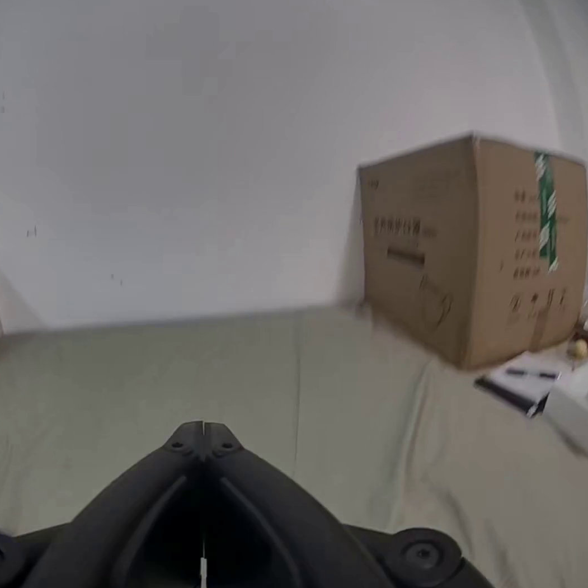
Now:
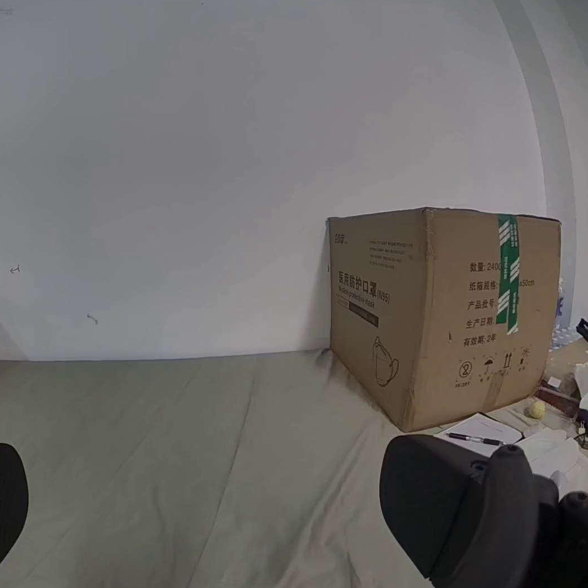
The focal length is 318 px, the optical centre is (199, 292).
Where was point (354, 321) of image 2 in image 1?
[394, 267]
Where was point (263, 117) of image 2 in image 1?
[287, 68]
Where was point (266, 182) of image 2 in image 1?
[294, 131]
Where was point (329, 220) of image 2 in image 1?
[360, 169]
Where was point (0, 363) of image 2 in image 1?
[19, 335]
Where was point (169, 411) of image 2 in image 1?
[213, 363]
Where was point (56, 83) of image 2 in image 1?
[70, 41]
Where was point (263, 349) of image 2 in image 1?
[298, 304]
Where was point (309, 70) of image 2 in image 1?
[329, 24]
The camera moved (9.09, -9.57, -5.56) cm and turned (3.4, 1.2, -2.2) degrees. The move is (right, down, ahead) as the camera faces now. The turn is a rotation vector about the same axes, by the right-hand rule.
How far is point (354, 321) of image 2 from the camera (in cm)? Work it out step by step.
In image 1: (394, 267)
Lens distortion: too large to triangulate
Estimated depth ≈ 92.4 cm
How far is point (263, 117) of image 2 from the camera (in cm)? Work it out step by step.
In image 1: (287, 68)
Lens distortion: too large to triangulate
Estimated depth ≈ 104.3 cm
